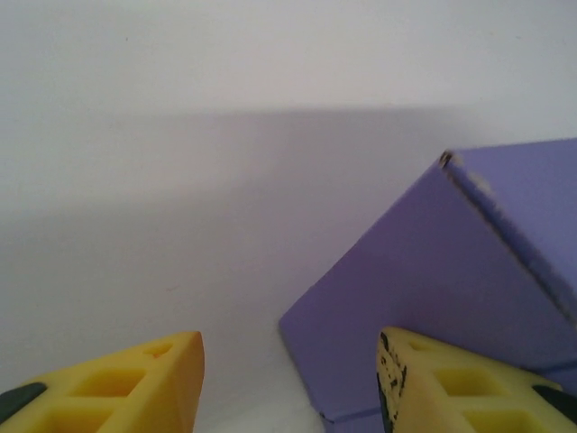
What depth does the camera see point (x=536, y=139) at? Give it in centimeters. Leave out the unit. 30.9
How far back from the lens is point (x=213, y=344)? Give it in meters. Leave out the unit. 0.135
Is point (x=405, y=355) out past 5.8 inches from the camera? no
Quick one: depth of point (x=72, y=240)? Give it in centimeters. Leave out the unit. 12.6
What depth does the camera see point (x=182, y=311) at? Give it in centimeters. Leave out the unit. 13.5
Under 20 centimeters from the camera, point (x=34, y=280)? yes
